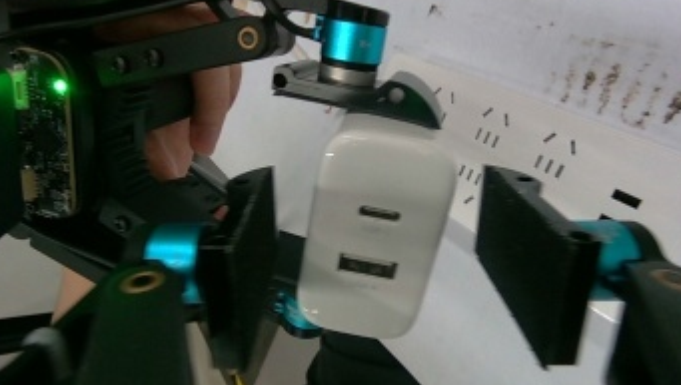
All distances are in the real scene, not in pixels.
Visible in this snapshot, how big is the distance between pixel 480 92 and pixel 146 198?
0.207m

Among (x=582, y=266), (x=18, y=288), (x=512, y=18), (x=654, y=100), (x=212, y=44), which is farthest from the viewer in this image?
(x=18, y=288)

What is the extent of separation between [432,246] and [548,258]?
0.040m

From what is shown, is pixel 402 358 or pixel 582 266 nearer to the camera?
pixel 582 266

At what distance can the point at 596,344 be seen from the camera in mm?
244

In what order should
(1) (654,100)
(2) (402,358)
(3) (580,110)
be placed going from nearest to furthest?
(1) (654,100) → (3) (580,110) → (2) (402,358)

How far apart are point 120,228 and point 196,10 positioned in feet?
0.242

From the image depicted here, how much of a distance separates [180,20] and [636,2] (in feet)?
0.791

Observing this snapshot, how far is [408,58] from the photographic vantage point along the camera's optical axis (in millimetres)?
313

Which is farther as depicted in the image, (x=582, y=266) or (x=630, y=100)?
(x=630, y=100)

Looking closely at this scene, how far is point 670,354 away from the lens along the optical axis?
5.6 cm

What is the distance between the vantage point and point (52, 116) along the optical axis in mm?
122

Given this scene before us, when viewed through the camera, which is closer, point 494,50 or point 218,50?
point 218,50

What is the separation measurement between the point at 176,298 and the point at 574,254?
0.063 m

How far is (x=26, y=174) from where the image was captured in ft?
0.422

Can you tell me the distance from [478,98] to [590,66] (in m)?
0.064

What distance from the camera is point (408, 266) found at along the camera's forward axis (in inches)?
4.69

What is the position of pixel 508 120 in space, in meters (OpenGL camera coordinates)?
(0.099, 0.043, -0.256)

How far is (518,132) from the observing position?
25.1 cm

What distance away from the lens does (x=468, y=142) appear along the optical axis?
0.274m

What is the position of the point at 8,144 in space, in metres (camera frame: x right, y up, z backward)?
(-0.094, 0.014, -0.120)

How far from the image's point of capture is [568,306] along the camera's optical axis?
2.96 inches

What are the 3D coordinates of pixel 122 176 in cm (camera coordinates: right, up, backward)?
(-7.0, 0.5, -13.8)
